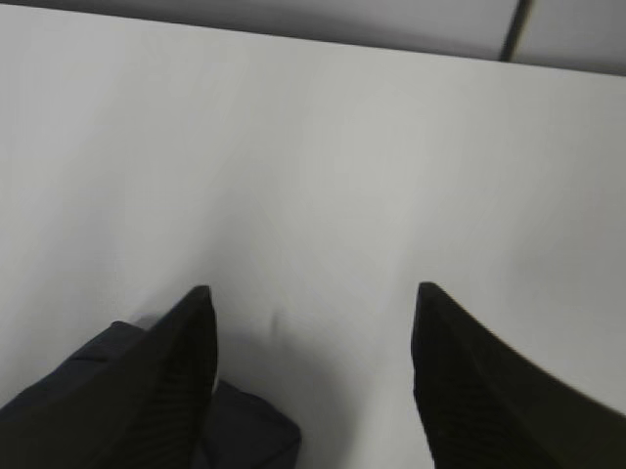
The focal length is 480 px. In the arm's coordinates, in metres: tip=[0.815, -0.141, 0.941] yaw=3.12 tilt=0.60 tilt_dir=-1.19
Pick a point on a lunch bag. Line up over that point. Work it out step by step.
Lunch bag: at (254, 430)
Where the gripper would land: (379, 293)
Offset right in the picture ≈ -0.060 m
Offset up in the picture ≈ -0.066 m
Picture right, in the arm's axes = (cos(yaw), sin(yaw)) = (cos(3.12), sin(3.12)) = (-1.000, 0.022)
Picture up, in the arm's axes = (-sin(yaw), cos(yaw)) = (-0.022, -1.000)
Move = offset right × picture right + offset up × picture up = -0.060 × (-1.000, 0.022) + (-0.066) × (-0.022, -1.000) = (0.061, 0.065) m
New position = tip + move = (0.815, -0.141) + (0.061, 0.065) = (0.876, -0.076) m
Distance to move = √(0.061² + 0.065²) = 0.089 m
Lined up before the move (within 0.02 m)? 0.089 ≥ 0.02, so no
